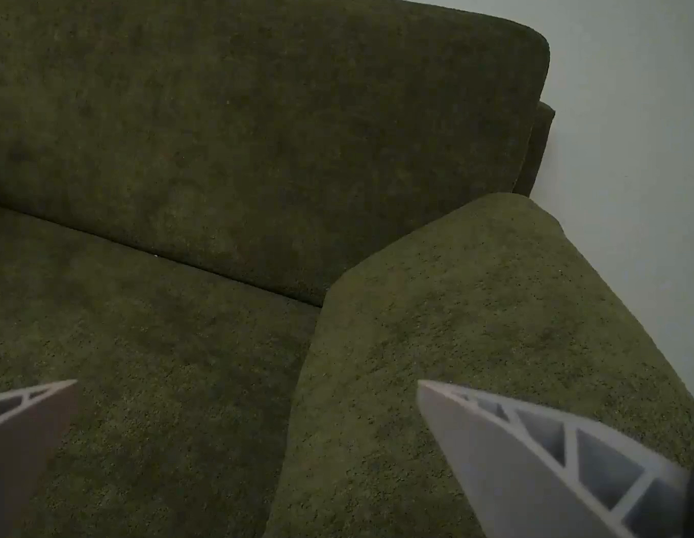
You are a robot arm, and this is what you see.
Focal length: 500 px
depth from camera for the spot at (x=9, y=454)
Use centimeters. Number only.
7.7

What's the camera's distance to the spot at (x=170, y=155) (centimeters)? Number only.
67.4

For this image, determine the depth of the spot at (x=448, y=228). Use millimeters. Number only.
547

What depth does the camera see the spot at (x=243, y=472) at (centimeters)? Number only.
42.4

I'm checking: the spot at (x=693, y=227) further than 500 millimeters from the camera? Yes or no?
Yes.

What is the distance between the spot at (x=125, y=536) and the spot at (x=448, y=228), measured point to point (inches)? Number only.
16.6

